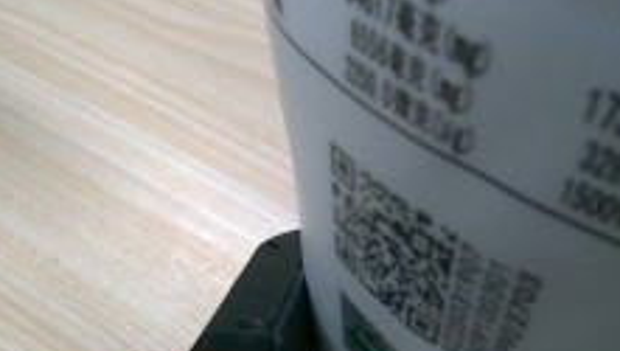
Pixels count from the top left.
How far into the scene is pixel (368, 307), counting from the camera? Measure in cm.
6.5
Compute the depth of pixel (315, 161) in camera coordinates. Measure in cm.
6.1
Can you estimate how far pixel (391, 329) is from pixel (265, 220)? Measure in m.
0.107
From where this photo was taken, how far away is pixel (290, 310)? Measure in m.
0.078
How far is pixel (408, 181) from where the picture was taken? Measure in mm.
51
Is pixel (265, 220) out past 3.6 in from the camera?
Yep
